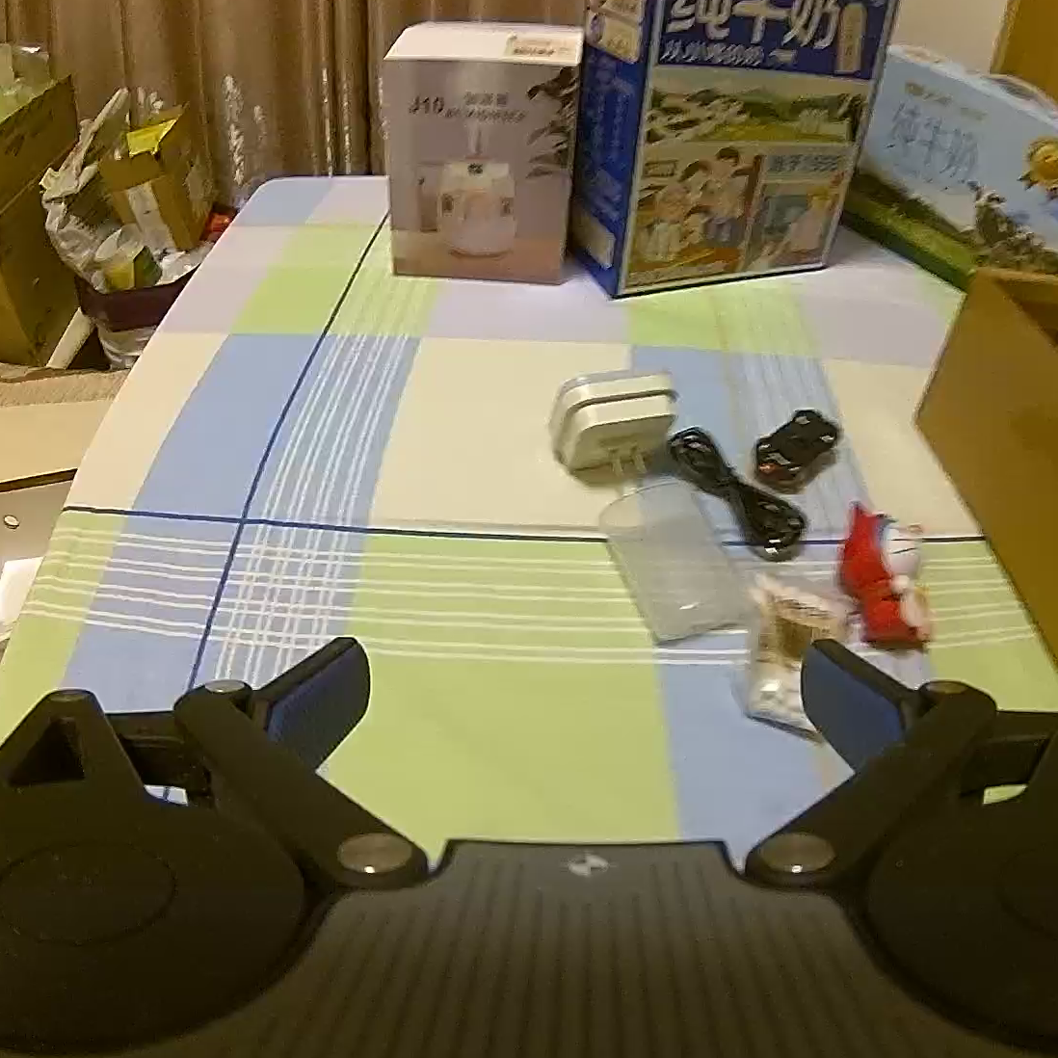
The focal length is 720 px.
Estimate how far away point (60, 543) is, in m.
0.329
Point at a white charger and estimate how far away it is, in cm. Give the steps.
Location: (608, 416)
Edges: (550, 426), (674, 411)
Size in the image = sqrt((674 - 550)**2 + (426 - 411)**2) = 125 px
True size ~ 6.5 cm
Distance from the camera = focal length * true size / size in the image = 720 * 6.5 / 125 = 37.4 cm
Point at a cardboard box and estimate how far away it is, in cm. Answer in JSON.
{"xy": [731, 64], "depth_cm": 42.8}
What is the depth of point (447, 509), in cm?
38.1
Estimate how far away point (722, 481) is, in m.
0.396
